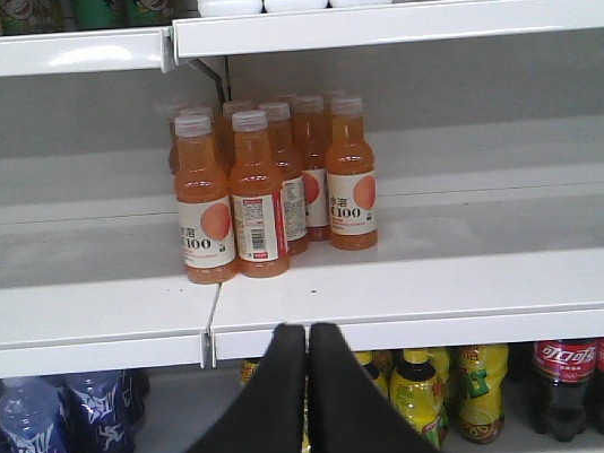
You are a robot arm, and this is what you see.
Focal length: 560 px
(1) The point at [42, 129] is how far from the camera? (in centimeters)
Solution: 84.4
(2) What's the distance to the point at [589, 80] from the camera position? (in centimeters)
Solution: 82.9
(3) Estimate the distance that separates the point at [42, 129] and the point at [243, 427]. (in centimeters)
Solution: 87.4
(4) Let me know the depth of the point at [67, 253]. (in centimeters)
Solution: 79.8
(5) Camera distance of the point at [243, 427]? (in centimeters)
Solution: 7.7
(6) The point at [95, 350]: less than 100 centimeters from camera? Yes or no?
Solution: Yes
